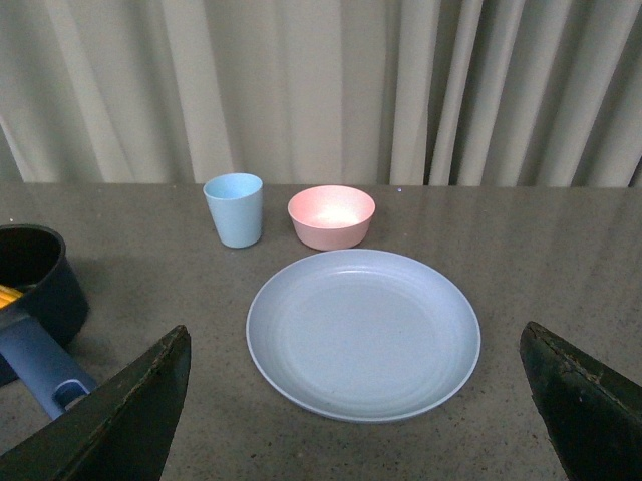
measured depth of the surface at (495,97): 59.9 centimeters.
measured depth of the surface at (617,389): 7.3 centimeters.
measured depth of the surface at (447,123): 63.8 centimeters.
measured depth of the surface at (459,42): 56.3 centimeters.
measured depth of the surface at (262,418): 33.4 centimeters.
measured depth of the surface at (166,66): 64.0 centimeters.
